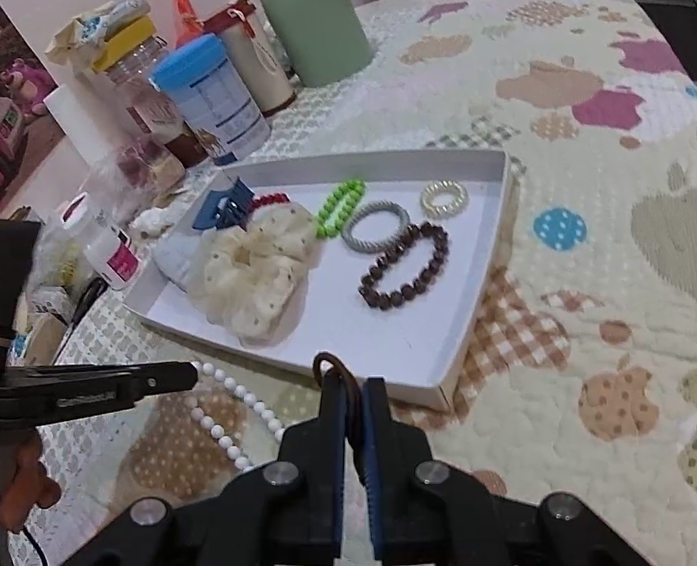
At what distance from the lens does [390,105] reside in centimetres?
49.4

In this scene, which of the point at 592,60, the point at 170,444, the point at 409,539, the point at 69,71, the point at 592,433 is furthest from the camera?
the point at 69,71

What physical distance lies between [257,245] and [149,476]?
0.216m

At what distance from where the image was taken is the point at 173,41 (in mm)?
702

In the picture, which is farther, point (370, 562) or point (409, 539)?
point (370, 562)

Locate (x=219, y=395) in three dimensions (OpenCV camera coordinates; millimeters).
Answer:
(-100, 88, 312)

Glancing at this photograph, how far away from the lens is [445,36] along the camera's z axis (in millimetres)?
588

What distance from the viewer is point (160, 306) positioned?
414 millimetres

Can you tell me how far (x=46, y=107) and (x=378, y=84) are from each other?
20.79 inches

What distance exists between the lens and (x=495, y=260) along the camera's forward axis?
11.48 inches

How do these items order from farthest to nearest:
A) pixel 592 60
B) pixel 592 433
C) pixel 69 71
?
pixel 69 71 → pixel 592 60 → pixel 592 433

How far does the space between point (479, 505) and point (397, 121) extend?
0.458 meters

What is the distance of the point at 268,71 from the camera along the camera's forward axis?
0.562m

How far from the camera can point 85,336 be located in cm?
43.7

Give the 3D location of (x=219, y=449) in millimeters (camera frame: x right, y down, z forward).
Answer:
(-93, 120, 280)

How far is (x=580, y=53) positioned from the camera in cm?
42.6

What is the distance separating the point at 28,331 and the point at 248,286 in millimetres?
356

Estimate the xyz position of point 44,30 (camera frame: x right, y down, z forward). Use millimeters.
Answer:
(-501, -416, 470)

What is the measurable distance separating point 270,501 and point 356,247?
28.5cm

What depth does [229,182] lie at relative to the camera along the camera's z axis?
0.497m

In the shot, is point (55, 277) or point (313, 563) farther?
point (55, 277)

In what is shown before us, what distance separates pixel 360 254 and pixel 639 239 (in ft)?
0.718

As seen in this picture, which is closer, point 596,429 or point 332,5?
point 596,429
